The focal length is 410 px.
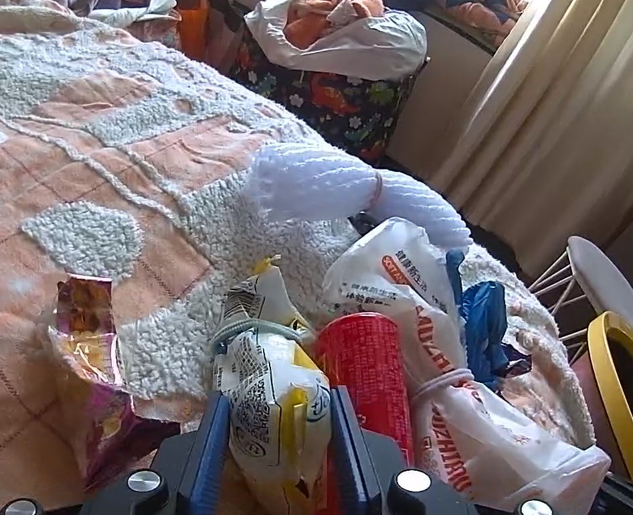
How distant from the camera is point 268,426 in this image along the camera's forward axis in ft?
0.33

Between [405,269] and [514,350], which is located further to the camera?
[514,350]

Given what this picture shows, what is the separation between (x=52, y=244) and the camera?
0.15 m

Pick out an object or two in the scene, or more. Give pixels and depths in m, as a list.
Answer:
- white chair (608, 289): 0.743 m
- pink wrapper (92, 349): 0.122 m
- red tube wrapper (367, 384): 0.128 m

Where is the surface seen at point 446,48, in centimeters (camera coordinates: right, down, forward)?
(44.7, -70.7, 121.3)

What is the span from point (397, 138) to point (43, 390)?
1.44 meters

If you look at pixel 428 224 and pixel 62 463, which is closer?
pixel 62 463

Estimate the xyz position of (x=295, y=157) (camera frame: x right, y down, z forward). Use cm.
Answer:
(-1.0, -5.2, 20.7)

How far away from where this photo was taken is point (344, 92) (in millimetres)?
999

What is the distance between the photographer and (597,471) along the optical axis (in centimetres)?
10.0

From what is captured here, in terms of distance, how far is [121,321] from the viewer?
14.3 cm

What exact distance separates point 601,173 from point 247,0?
139.2 centimetres

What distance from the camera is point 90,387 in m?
0.10

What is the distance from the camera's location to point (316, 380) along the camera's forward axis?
10.9 cm

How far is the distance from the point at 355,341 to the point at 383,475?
62 millimetres

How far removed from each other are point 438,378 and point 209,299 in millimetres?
102

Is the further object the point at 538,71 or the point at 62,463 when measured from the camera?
the point at 538,71

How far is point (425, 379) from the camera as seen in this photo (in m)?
0.15
